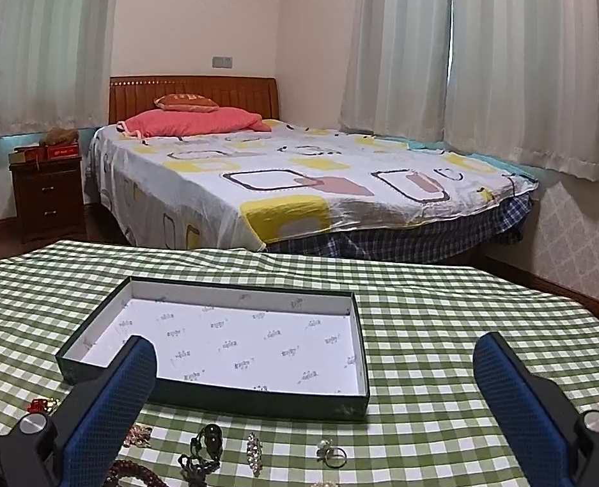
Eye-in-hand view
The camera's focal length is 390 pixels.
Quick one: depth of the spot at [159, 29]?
239.6cm

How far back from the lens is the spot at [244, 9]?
272.3cm

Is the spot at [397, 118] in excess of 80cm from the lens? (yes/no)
Yes

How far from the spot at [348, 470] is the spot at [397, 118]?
204.7cm

